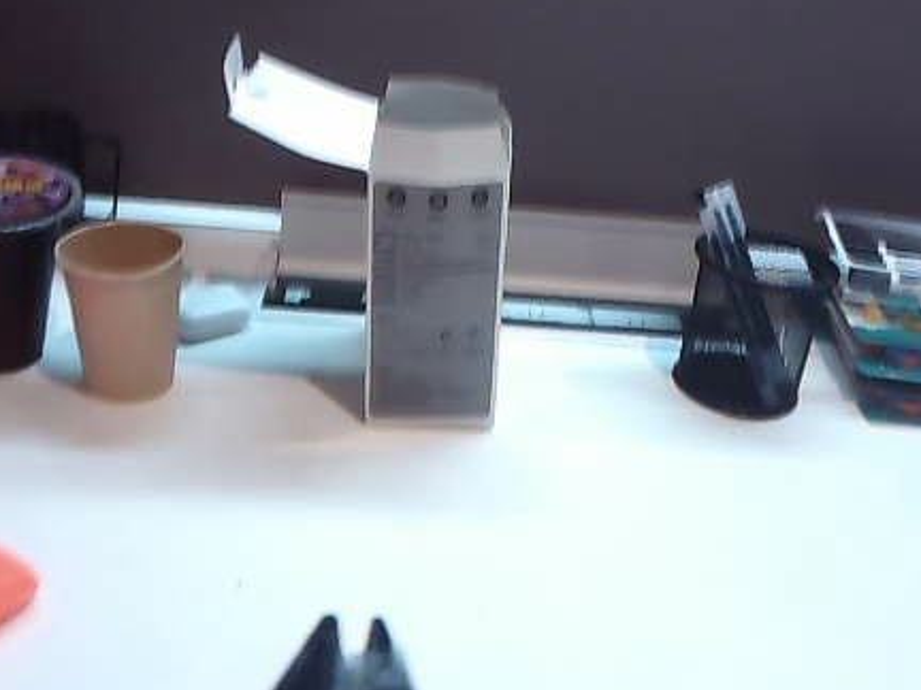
spatial distance the open carton at (438, 250) to the paper cup at (131, 311) ... 184 millimeters
the paper cup tip-to-tip length ... 110 millimeters
